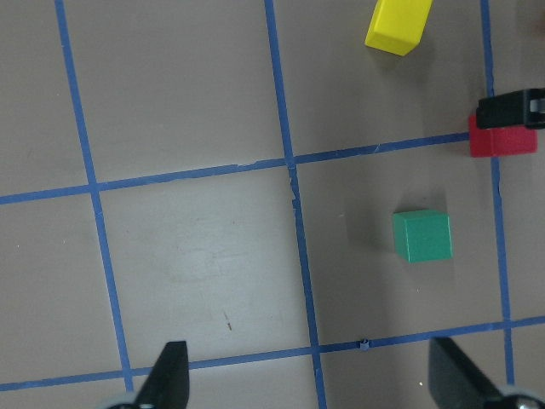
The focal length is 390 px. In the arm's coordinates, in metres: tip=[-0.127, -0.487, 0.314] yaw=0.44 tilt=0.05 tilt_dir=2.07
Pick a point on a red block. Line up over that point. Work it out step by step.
Red block: pixel (490, 142)
Spot straight below the gripper: (288, 236)
Offset right in the image ~ 0.215 m
Offset up in the image ~ 0.103 m
Image right, in the arm's axes = (cos(yaw), sin(yaw)) = (cos(0.44), sin(0.44)) = (0.905, 0.426)
Image up, in the arm's axes = (-sin(yaw), cos(yaw)) = (-0.426, 0.905)
Move = offset right * image right + offset up * image up = 0.215 * (0.905, 0.426) + 0.103 * (-0.426, 0.905) = (0.151, 0.185) m
New position = tip + move = (-0.127, -0.487) + (0.151, 0.185) = (0.024, -0.302) m
Distance to move = sqrt(0.151**2 + 0.185**2) = 0.239 m
Lined up to begin with (within 0.02 m)? 0.239 >= 0.02, so no
